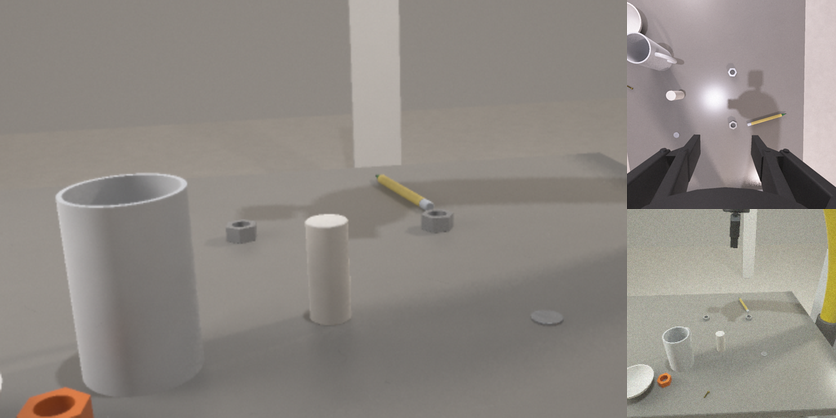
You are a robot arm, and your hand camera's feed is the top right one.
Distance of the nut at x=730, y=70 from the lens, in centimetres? I'd say 40.1 cm.
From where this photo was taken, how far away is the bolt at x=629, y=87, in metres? 0.412 m or so.
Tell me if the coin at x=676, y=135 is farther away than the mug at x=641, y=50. Yes.
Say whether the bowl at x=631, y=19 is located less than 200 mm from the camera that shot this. No.
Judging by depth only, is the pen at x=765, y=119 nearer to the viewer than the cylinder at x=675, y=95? No.
